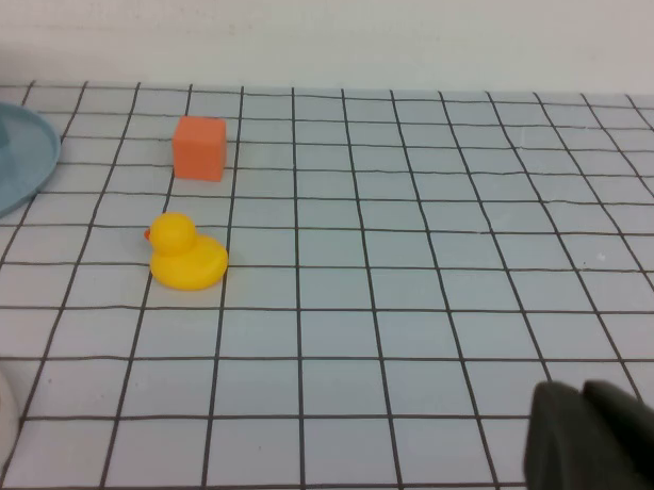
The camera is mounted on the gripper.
[INFO] the surface at [104, 32] depth estimate: 0.610m
[INFO] the surface at [392, 211] depth estimate: 0.535m
[INFO] the surface at [332, 131] depth estimate: 0.619m
[INFO] the surface at [314, 148] depth estimate: 0.596m
[INFO] the surface at [298, 20] depth estimate: 0.619m
